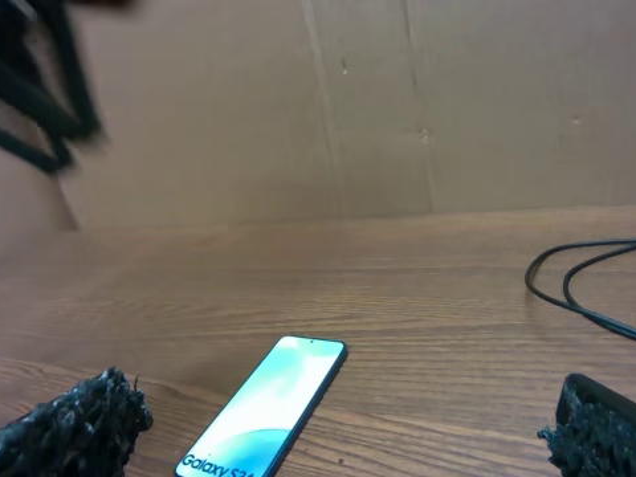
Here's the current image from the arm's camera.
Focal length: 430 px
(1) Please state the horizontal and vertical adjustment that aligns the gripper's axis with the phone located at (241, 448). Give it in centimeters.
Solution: 8.3 centimeters to the left; 20.7 centimeters down
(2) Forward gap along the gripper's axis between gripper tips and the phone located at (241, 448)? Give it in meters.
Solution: 0.154 meters
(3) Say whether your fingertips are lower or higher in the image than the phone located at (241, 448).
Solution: higher
